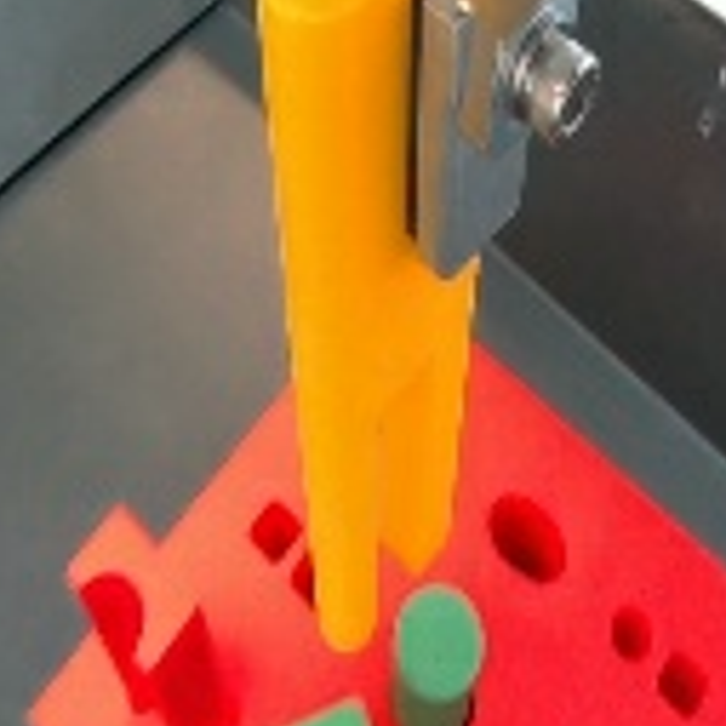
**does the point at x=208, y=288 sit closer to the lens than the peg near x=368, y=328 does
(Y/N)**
N

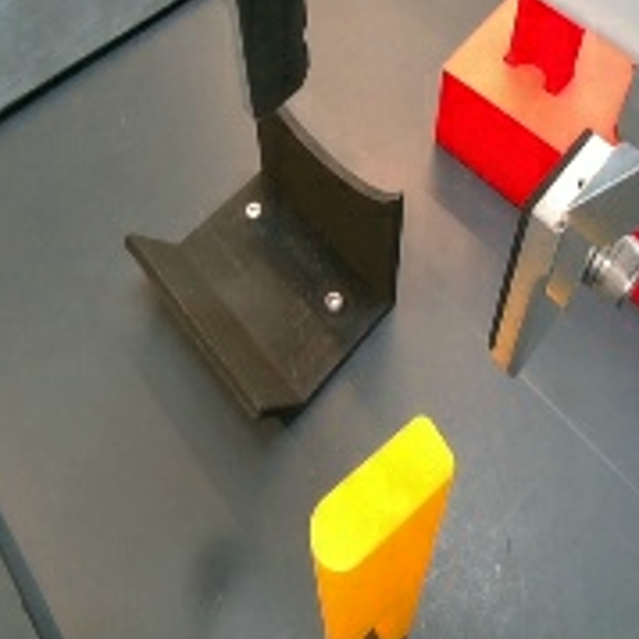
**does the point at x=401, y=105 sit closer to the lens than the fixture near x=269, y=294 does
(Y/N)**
N

